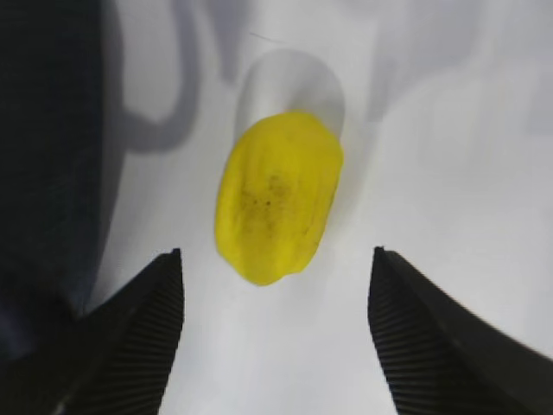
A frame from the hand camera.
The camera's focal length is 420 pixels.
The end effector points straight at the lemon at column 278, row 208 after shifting 2 mm right and 13 mm up.
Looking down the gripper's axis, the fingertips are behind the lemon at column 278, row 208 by 20 mm.
